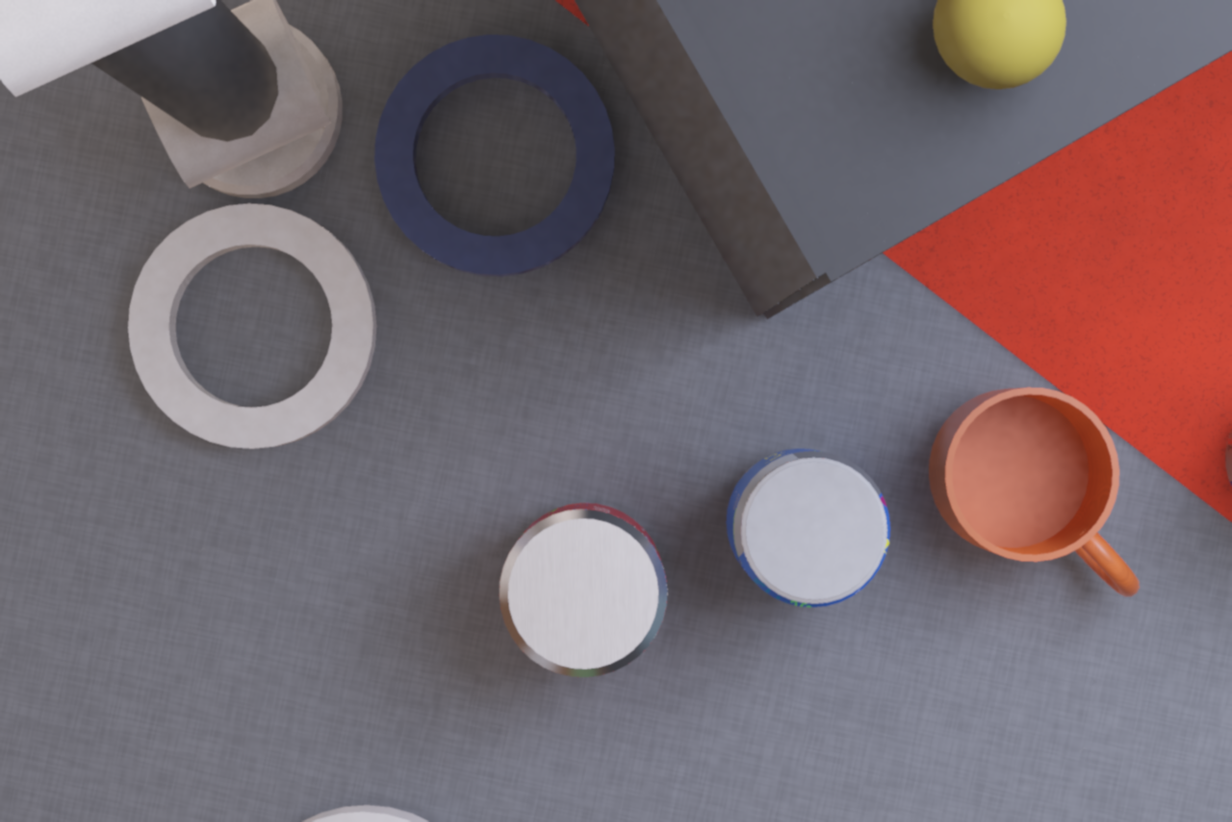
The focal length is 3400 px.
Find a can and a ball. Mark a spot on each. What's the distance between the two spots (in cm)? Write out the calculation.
Can: at (583, 590), depth ≈ 149.4 cm
Ball: at (999, 38), depth ≈ 108.4 cm
Gap across the image ≈ 24.0 cm
Depth gap = 149.4 - 108.4 = 41.0 cm
Distance = √(gap across the image² + depth gap²) = √(24.0² + 41.0²) = 47.5 cm
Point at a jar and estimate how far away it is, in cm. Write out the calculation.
Location: (808, 526)
Edge pixels: (754, 580), (863, 471)
Span in pixels = √((863 - 754)² + (580 - 471)²) = 154 px
Physical span ≈ 6.7 cm
Depth = focal length × physical span / span in pixels = 3400 × 6.7 / 154 = 147.9 cm
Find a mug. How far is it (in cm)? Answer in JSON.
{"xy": [1030, 479], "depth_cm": 160.0}
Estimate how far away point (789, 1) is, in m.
1.126
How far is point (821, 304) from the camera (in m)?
1.604
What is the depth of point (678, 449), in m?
1.604
